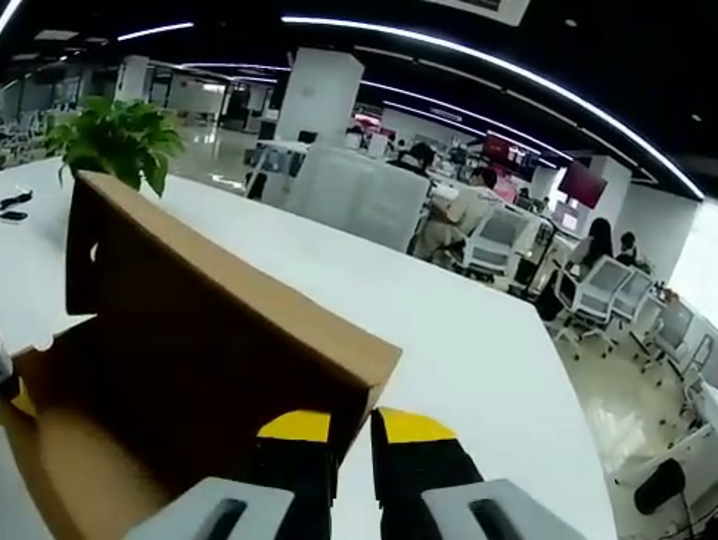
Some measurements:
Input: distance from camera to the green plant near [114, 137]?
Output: 17.9 inches
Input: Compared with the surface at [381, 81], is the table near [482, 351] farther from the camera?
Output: no
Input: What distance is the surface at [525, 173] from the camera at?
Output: 113.1 inches
